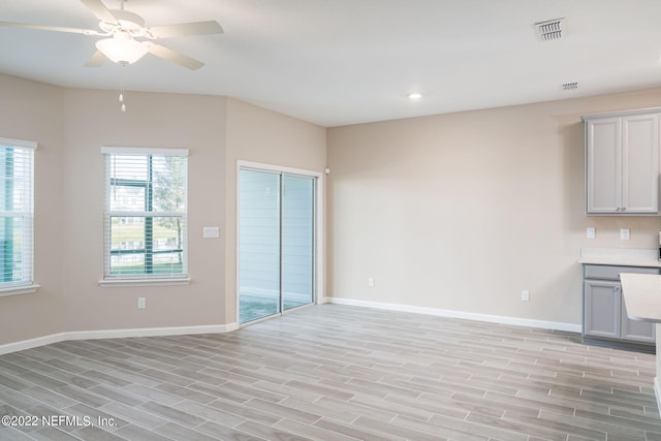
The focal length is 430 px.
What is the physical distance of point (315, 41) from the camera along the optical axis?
3.43 meters

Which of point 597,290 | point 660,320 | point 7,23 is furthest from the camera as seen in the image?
point 597,290

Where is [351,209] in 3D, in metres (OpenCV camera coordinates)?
(0.32, -0.17, 6.58)

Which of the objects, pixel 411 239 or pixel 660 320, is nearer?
pixel 660 320

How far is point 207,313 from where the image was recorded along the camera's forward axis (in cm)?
503

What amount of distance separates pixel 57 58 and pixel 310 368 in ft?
11.6

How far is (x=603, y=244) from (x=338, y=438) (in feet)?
12.7

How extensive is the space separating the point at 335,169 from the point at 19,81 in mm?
4049

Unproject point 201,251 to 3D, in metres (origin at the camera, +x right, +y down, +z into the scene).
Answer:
(-1.50, 0.36, 5.02)

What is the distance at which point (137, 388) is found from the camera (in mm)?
3365

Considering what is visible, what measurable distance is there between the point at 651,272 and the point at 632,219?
27.6 inches

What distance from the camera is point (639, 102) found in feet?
15.4

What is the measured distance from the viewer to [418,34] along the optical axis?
329 cm

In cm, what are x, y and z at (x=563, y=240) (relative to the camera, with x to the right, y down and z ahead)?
(273, 23, 505)

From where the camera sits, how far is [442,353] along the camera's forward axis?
4.23 m

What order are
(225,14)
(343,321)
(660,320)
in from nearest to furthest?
(660,320)
(225,14)
(343,321)

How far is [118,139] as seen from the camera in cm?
478

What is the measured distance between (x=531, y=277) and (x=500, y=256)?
0.43 metres

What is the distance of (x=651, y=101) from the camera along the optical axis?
4.65 metres

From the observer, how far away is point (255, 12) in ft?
9.64

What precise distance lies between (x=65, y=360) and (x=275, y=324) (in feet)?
7.35

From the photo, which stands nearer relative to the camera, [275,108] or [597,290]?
[597,290]

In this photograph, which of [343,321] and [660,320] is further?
[343,321]
